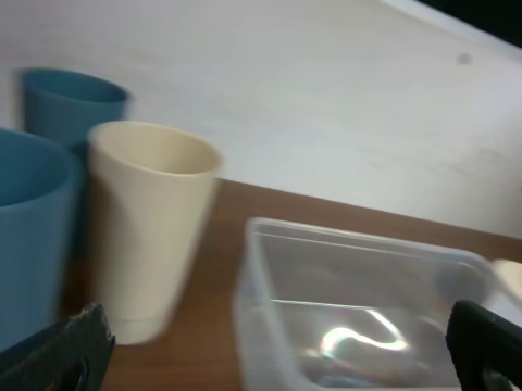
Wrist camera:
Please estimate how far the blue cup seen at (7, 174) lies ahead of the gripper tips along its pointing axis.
~118 millimeters
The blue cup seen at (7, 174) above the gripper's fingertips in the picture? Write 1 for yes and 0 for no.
1
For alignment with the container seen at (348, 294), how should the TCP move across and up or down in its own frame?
Right: 78 millimeters, then down: 218 millimeters
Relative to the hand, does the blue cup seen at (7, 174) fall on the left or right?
Left
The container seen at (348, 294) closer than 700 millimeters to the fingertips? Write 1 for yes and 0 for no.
1
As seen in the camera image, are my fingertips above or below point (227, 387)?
Above
